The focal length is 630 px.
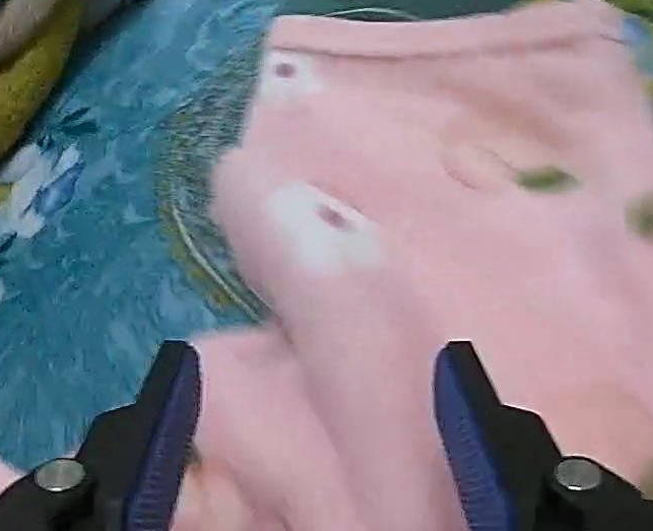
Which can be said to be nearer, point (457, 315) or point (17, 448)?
point (457, 315)

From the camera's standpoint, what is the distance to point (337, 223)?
18.9cm

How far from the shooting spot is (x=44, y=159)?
34.1 cm

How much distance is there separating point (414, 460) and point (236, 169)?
122 millimetres

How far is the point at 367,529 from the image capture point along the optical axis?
0.491ft

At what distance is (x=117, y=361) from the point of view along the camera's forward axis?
248mm

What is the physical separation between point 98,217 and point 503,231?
0.652 feet

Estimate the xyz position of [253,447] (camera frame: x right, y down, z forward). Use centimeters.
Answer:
(-2.1, 5.3, 17.5)

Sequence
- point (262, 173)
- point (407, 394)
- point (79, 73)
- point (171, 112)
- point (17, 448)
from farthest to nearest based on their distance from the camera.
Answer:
point (79, 73) > point (171, 112) > point (17, 448) > point (262, 173) > point (407, 394)

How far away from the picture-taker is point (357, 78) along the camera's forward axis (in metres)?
0.244

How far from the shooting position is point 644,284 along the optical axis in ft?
0.544

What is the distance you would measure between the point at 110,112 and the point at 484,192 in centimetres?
22.8

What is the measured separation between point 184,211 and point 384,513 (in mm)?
170

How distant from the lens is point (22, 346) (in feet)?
0.900

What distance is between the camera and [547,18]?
22.0cm

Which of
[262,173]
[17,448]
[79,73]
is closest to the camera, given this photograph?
[262,173]

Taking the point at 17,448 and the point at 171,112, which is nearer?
the point at 17,448

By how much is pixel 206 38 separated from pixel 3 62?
5.42 inches

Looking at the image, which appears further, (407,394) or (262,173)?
(262,173)

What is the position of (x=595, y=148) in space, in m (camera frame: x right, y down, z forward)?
(0.090, -0.037, 0.192)

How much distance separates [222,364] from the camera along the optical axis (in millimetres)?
196

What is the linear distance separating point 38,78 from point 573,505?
1.240 ft

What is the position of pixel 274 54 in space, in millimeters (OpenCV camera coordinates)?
(-23, -92, 262)
